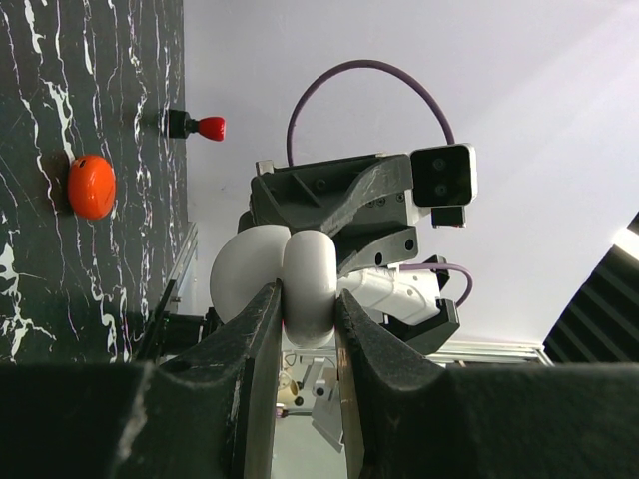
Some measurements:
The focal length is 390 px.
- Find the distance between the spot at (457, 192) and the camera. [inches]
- 10.7 in, roughly.
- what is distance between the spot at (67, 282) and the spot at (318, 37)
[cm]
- Around 54.2 cm.
